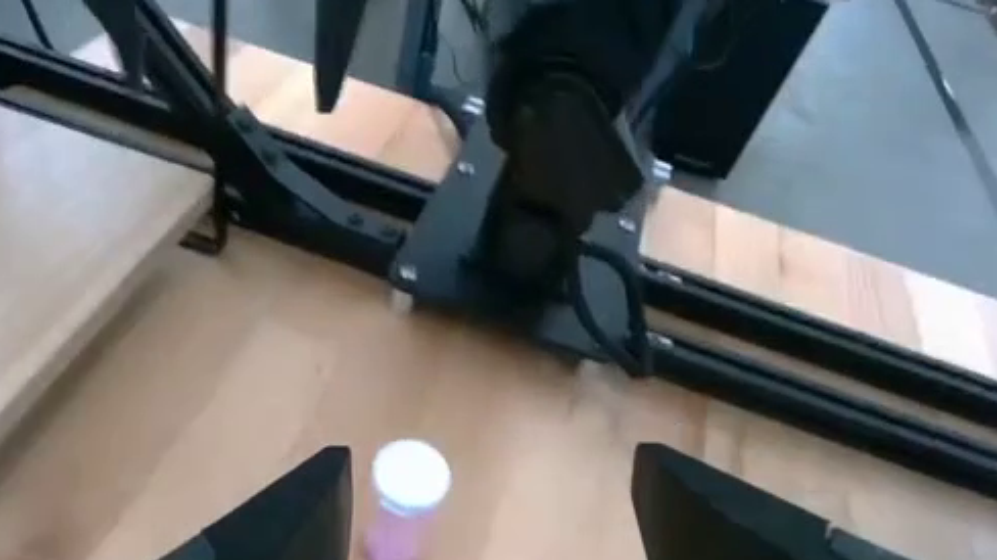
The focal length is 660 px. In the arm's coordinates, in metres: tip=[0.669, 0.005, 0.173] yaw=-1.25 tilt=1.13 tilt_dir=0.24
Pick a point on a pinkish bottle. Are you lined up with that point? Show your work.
Pinkish bottle: at (411, 469)
Spot straight below the gripper: below the image
Offset right in the image ≈ -0.007 m
Offset up in the image ≈ 0.072 m
Image right, in the arm's axes = (cos(yaw), sin(yaw)) = (cos(-1.25), sin(-1.25)) = (0.315, -0.949)
Image up, in the arm's axes = (-sin(yaw), cos(yaw)) = (0.949, 0.315)
Move = offset right · image right + offset up · image up = -0.007 · (0.315, -0.949) + 0.072 · (0.949, 0.315) = (0.066, 0.029) m
New position = tip + move = (0.669, 0.005) + (0.066, 0.029) = (0.735, 0.034) m
Distance to move = √(0.066² + 0.029²) = 0.072 m
Lined up (within 0.02 m)? 0.072 ≥ 0.02, so no
